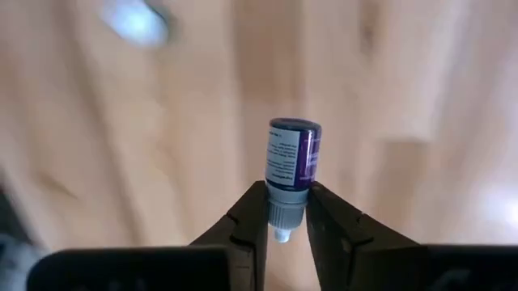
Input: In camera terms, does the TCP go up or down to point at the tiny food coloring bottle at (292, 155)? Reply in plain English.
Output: Go up.
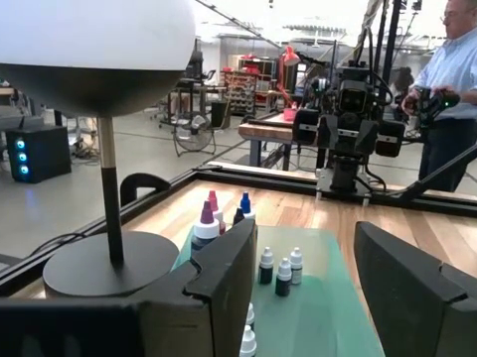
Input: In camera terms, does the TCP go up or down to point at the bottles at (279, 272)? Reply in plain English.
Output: Go down.
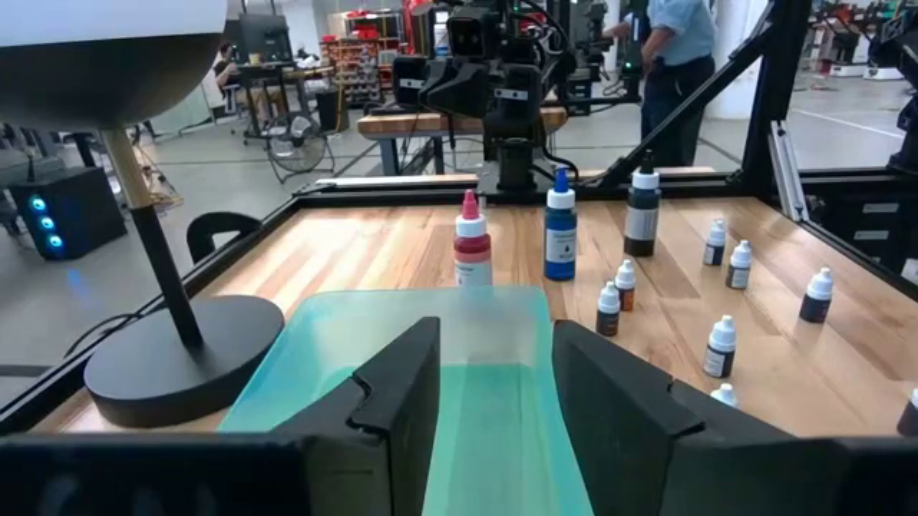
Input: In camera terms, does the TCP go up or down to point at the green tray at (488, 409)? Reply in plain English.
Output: Go down.
